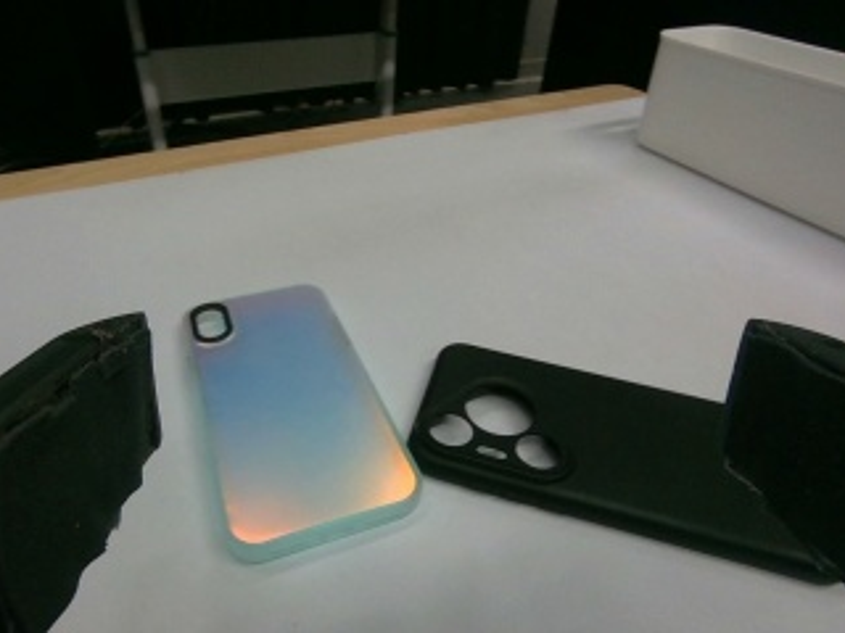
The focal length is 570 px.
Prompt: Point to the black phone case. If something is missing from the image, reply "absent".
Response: (606, 454)

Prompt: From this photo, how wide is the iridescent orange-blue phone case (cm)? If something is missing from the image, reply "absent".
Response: 7.4 centimetres

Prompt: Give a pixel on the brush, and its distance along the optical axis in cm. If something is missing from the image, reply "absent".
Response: absent

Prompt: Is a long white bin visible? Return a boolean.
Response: True

